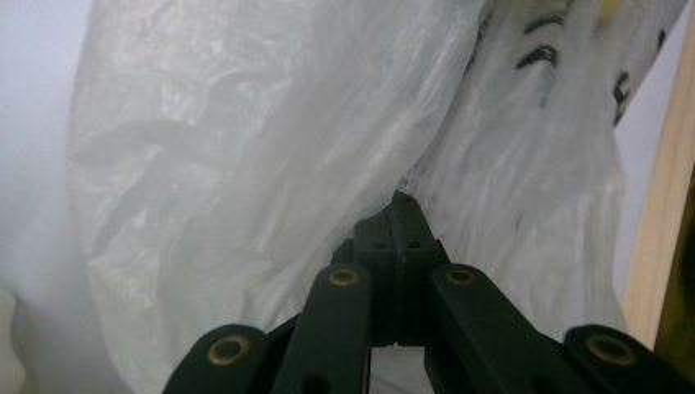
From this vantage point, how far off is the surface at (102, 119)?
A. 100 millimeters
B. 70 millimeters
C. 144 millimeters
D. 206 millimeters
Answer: A.
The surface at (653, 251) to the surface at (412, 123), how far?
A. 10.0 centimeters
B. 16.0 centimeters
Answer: A.
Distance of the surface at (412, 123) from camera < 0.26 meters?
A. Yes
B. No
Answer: A.
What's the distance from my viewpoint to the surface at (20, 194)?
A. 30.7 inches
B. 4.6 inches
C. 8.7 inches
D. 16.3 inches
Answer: B.
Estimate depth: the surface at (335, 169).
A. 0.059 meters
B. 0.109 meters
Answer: B.
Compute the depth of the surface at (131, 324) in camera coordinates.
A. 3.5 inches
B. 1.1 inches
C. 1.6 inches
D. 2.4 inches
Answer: A.
